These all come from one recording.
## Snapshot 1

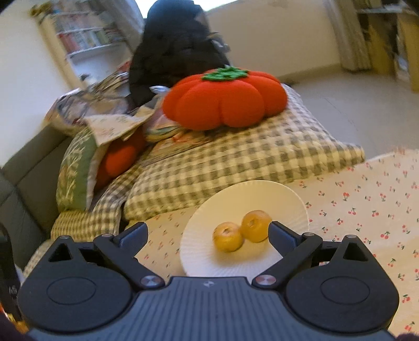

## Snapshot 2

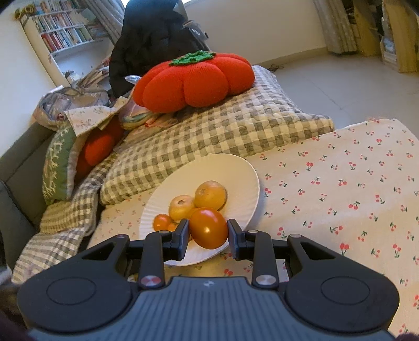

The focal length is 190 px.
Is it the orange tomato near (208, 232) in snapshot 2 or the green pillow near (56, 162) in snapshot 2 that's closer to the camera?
It looks like the orange tomato is nearer.
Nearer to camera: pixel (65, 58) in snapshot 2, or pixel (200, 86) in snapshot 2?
That's pixel (200, 86) in snapshot 2.
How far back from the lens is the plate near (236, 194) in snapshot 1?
The depth is 14.4 in.
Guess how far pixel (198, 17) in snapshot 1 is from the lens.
The depth is 37.9 in.
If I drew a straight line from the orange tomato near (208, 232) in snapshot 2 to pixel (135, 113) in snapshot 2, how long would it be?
Looks like 24.9 in.
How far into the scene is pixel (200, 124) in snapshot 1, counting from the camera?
Around 18.6 in.
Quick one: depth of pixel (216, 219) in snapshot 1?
14.1 in, roughly.
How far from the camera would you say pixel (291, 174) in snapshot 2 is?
Approximately 12.1 in.
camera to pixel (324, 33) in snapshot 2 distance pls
The depth is 54.3 in.
